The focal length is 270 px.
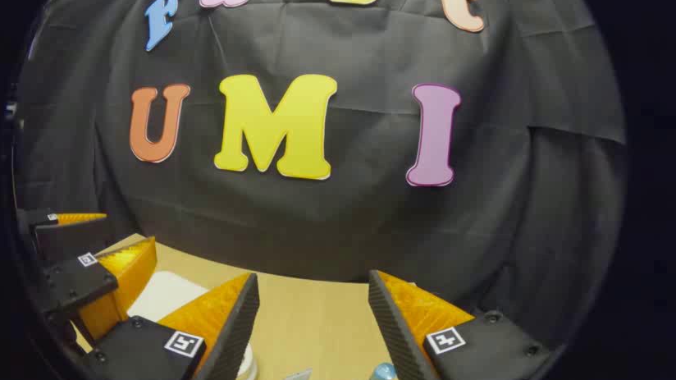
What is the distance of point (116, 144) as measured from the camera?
0.736 meters

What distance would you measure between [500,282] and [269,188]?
961mm

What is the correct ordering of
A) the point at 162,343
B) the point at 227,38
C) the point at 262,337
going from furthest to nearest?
1. the point at 227,38
2. the point at 262,337
3. the point at 162,343

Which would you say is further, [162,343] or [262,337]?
[262,337]

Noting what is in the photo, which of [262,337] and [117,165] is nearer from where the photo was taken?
[262,337]

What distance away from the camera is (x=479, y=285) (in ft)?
2.759

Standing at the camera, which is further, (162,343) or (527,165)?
(527,165)

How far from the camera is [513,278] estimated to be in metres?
0.825

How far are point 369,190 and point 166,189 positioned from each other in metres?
0.653

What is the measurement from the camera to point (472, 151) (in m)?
0.740

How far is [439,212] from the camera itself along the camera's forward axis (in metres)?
0.762

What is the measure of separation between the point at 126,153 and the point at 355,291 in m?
0.963

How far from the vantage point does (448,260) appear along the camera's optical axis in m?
0.802

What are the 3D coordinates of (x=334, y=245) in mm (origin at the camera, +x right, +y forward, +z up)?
(-8, 772, -184)

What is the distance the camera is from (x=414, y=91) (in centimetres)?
67.5

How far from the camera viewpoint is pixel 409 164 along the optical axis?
715mm

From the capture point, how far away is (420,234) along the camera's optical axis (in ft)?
2.537

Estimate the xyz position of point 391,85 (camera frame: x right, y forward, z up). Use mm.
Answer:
(152, 672, 318)

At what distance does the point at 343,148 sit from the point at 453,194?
0.363 m

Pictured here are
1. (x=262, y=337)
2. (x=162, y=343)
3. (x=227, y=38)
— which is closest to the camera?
(x=162, y=343)

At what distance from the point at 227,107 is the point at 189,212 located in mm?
396

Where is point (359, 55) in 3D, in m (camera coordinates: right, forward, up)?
(0.070, 0.656, 0.417)

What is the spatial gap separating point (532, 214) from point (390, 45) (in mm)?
796
